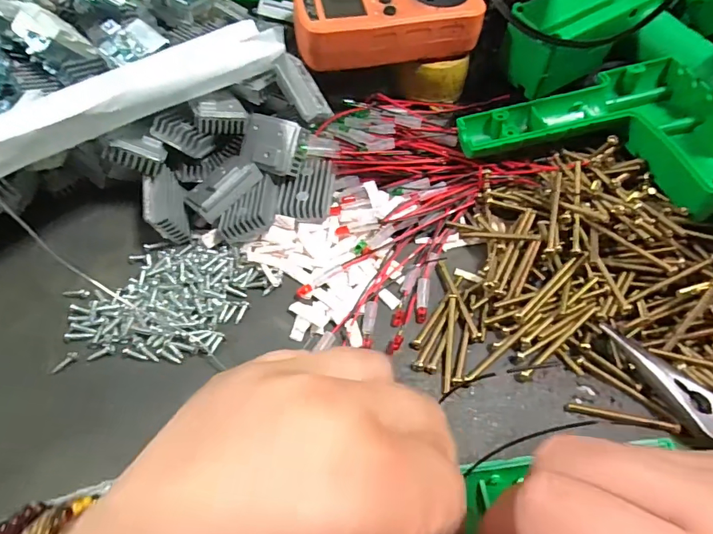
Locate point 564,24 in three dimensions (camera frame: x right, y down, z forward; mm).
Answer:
(139, -162, 307)

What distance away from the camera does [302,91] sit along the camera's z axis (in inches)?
11.68

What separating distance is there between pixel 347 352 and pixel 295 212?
0.498 ft

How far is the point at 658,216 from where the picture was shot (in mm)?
256

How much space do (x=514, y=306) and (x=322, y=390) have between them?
0.17 meters

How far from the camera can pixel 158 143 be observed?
0.917 feet

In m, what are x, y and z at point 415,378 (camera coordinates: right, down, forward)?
(0.032, 0.060, 0.246)

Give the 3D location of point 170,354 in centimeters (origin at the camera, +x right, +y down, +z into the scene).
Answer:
(-10.2, 4.8, 24.6)

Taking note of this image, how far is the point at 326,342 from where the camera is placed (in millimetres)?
250

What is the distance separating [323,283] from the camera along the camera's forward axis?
0.889 ft

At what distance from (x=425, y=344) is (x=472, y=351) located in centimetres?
2.6

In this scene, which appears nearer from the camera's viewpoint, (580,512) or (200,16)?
(580,512)

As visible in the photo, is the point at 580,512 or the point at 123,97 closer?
the point at 580,512

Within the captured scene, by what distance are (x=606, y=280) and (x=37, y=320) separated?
32.4 centimetres

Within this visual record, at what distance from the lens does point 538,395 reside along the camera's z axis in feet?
0.79

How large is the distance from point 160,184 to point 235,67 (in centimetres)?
8.5

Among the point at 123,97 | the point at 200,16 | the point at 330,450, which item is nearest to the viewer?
the point at 330,450

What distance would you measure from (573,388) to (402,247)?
12.3 centimetres

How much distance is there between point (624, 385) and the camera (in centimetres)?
24.4

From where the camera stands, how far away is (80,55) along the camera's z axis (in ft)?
0.98

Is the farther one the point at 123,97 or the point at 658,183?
the point at 658,183

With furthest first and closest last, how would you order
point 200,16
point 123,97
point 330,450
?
1. point 200,16
2. point 123,97
3. point 330,450

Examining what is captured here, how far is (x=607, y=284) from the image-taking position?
0.838 feet
